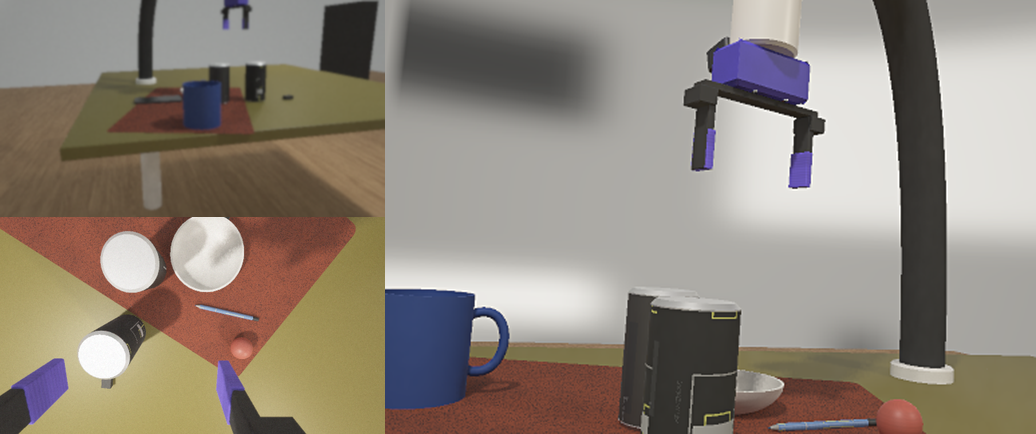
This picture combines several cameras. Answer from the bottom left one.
Q1. Am I, at my fingertips, closer than 90 millimetres to the ball at pixel 241,348?
A1. no

Q2. The bowl at pixel 206,252 right of the gripper?
A2. yes

Q3. How far must I translate sideways so my jaws align with the can at pixel 111,347 in millimeters?
A3. left by 59 millimetres

Q4. If we only count the gripper's forward direction, how far is the pen at pixel 228,312 from the fingertips in millimeters?
A4. ~217 millimetres

Q5. how far should the hand go to the side and up or down to be in front of the pen at pixel 228,312
Use millimeters.
A5. right by 113 millimetres, then up by 1 millimetre

